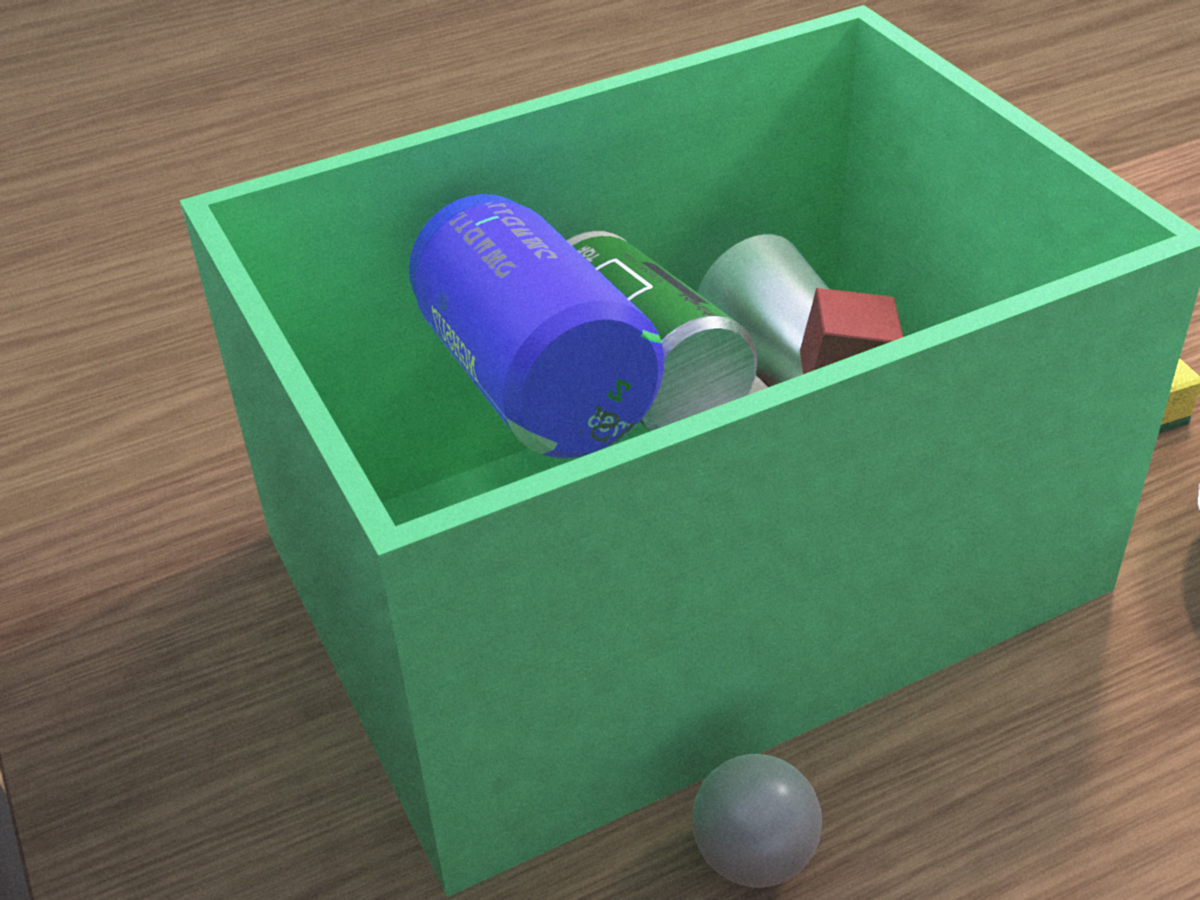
nearer the camera? the surface at (799,426) or the surface at (308,325)
1) the surface at (799,426)
2) the surface at (308,325)
1)

Depth difference? the surface at (69,627) vs. the jar at (535,326).
1) 11.8 centimetres
2) 16.8 centimetres
2)

What's the z-distance of the ball at (756,820) from the camera?
1) 32.3 centimetres
2) 16.6 centimetres
3) 8.5 centimetres
4) 62.8 centimetres
4)

How much distance separates the camera from the surface at (750,824)?
1) 104.0 centimetres
2) 62.8 centimetres
2)

Looking at this photo, what's the depth of the surface at (491,579)?
1) 55.2 centimetres
2) 117.4 centimetres
1)

Report the depth value at the surface at (801,733).
1) 129.9 centimetres
2) 72.4 centimetres
3) 40.3 centimetres
2)

